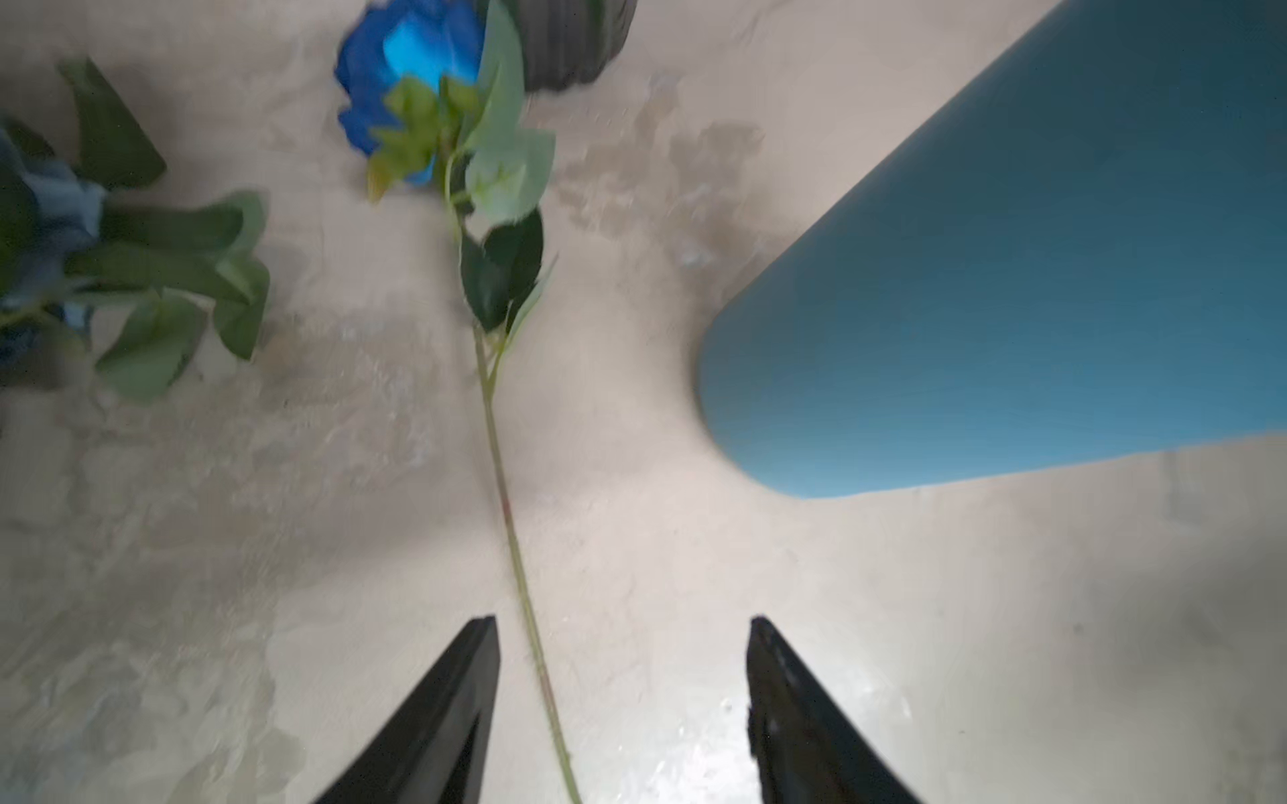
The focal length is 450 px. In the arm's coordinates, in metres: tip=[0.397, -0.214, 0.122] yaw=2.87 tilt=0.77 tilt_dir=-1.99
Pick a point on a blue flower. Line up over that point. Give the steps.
Blue flower: pixel (498, 279)
Spot straight below the gripper: (578, 589)
Gap right in the picture ~ -0.038 m
Gap up in the picture ~ 0.118 m
Picture right, in the arm's axes = (cos(yaw), sin(yaw)) = (cos(2.87), sin(2.87)) = (-0.963, 0.268)
Picture up, in the arm's axes = (-sin(yaw), cos(yaw)) = (-0.268, -0.963)
Move = gap right * picture right + gap up * picture up = -0.038 * (-0.963, 0.268) + 0.118 * (-0.268, -0.963) = (0.005, -0.124) m
Target = tip + move = (0.397, -0.214) + (0.005, -0.124) = (0.402, -0.338) m
Length of the move = sqrt(0.005**2 + (-0.124)**2) = 0.124 m
Lined up before moving (within 0.02 m)? 0.124 >= 0.02, so no
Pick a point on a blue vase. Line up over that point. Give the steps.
Blue vase: pixel (1009, 279)
Spot straight below the gripper: (578, 589)
Gap right in the picture ~ 0.066 m
Gap up in the picture ~ 0.063 m
Picture right, in the arm's axes = (cos(yaw), sin(yaw)) = (cos(2.87), sin(2.87)) = (-0.963, 0.268)
Picture up, in the arm's axes = (-sin(yaw), cos(yaw)) = (-0.268, -0.963)
Move = gap right * picture right + gap up * picture up = 0.066 * (-0.963, 0.268) + 0.063 * (-0.268, -0.963) = (-0.080, -0.043) m
Target = tip + move = (0.397, -0.214) + (-0.080, -0.043) = (0.317, -0.257) m
Length of the move = sqrt((-0.080)**2 + (-0.043)**2) = 0.091 m
Lined up before moving (within 0.02 m)? 0.091 >= 0.02, so no
